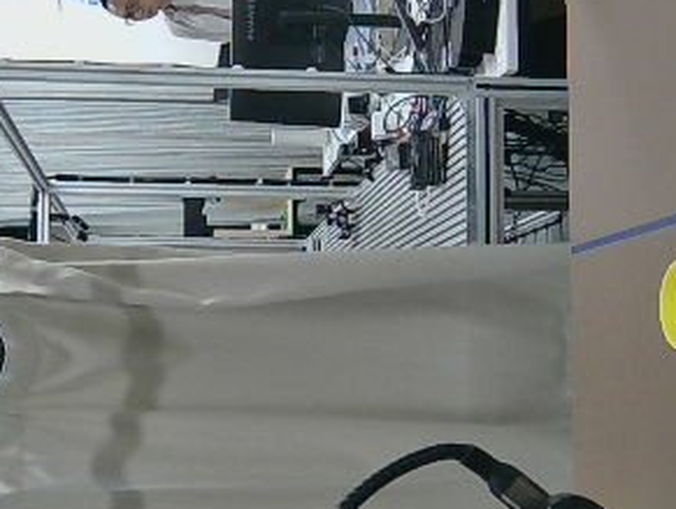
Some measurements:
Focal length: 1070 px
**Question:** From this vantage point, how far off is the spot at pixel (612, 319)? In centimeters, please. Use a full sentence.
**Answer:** Looking through the camera, the spot at pixel (612, 319) is about 128.0 cm away.

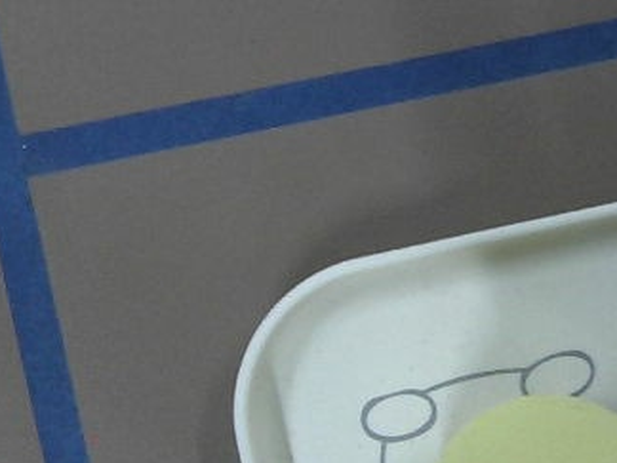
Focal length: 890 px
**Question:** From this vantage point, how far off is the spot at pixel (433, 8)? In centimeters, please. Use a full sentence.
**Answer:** Looking through the camera, the spot at pixel (433, 8) is about 21.5 cm away.

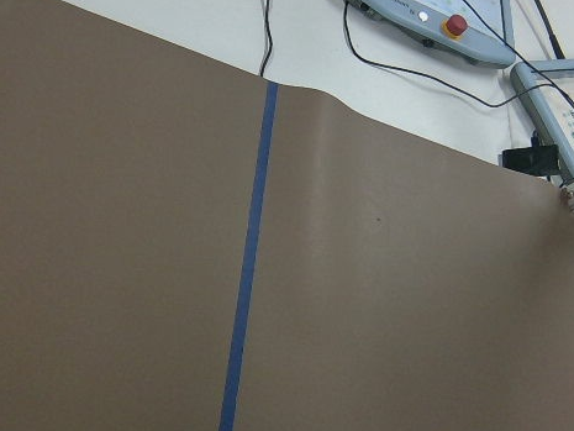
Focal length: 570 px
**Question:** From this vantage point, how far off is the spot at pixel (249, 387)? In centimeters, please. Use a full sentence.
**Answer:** Looking through the camera, the spot at pixel (249, 387) is about 41.7 cm away.

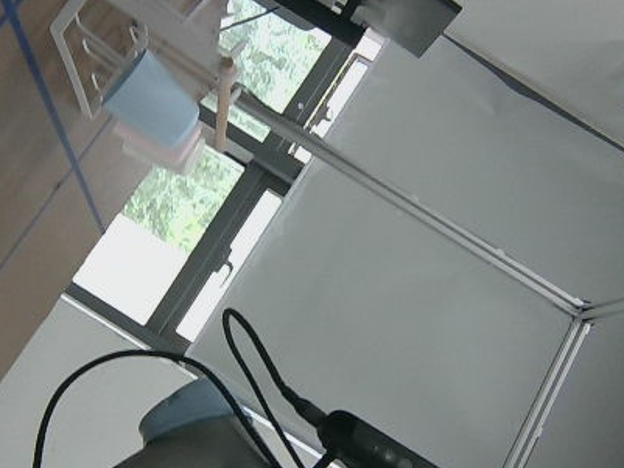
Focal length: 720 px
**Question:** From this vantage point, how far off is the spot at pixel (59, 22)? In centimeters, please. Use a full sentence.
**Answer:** Looking through the camera, the spot at pixel (59, 22) is about 71.5 cm away.

